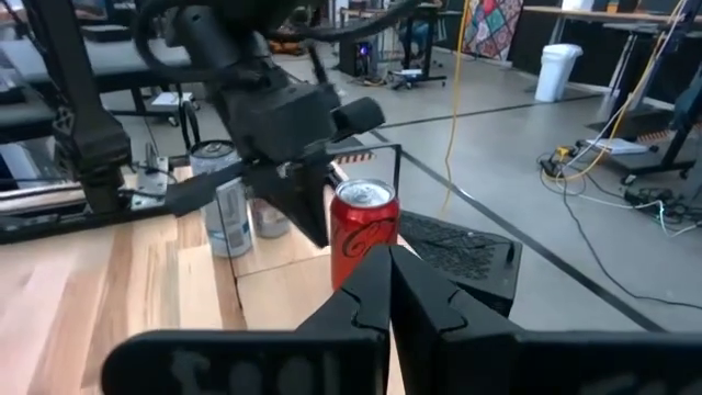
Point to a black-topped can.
Not in this picture.
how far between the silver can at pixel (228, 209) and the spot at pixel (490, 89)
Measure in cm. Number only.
478.1
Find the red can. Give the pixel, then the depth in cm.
(364, 224), 32.0 cm
